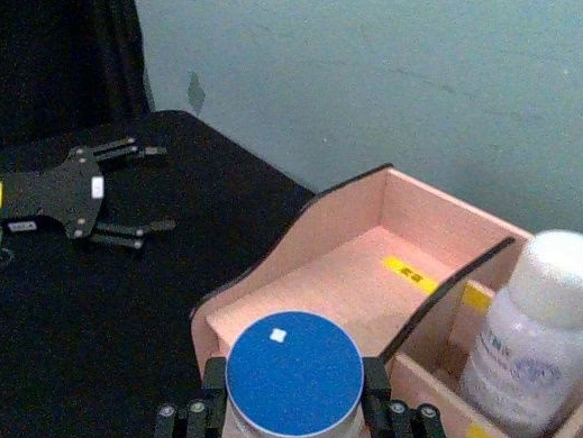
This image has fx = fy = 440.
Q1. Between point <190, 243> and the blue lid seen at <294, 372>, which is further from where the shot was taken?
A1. Point <190, 243>.

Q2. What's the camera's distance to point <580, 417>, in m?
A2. 0.22 meters.

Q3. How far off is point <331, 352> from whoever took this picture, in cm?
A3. 15 centimeters.

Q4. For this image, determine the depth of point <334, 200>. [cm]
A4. 33 centimeters.

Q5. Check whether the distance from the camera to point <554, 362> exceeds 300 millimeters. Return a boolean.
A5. False

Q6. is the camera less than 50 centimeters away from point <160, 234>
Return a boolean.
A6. True

